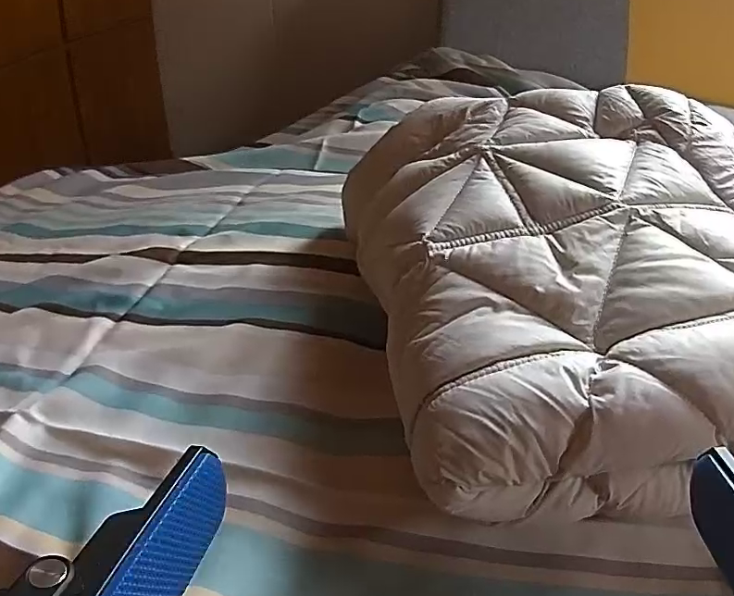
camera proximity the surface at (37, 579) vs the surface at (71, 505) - The surface at (37, 579)
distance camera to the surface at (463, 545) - 24.9 centimeters
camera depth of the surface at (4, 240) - 58.4 centimeters
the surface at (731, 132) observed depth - 32.8 centimeters
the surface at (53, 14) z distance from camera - 118.7 centimeters
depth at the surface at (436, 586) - 23.2 centimeters
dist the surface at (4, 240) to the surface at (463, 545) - 61.4 centimeters
